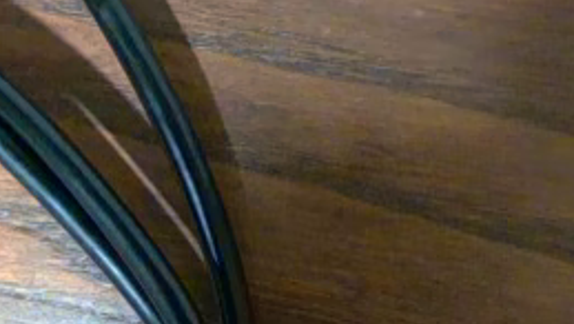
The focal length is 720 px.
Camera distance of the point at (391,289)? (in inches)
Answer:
3.7 inches
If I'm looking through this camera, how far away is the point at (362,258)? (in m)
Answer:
0.096 meters
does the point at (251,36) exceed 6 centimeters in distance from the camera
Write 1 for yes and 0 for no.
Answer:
1
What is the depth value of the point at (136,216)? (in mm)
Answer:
94 millimeters
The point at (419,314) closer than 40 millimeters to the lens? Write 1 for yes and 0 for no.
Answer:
0
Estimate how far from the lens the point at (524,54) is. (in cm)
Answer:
9.6 centimeters
